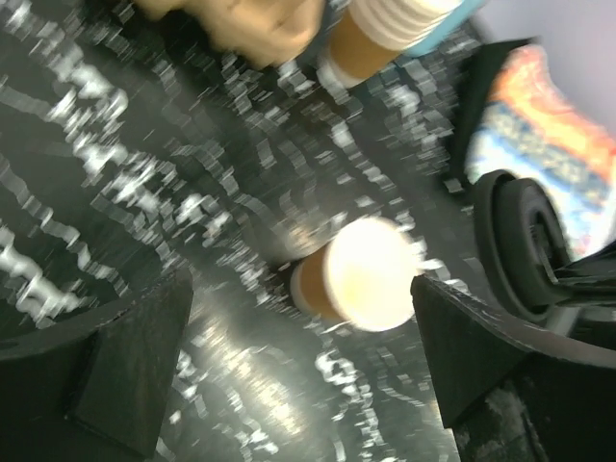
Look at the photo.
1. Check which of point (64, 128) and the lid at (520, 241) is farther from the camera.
point (64, 128)
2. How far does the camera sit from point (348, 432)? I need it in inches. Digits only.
13.9
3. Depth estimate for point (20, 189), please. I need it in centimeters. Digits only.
28.0
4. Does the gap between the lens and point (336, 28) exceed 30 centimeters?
Yep
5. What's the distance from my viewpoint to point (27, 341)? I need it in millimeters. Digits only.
77
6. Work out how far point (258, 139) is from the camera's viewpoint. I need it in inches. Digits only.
15.0
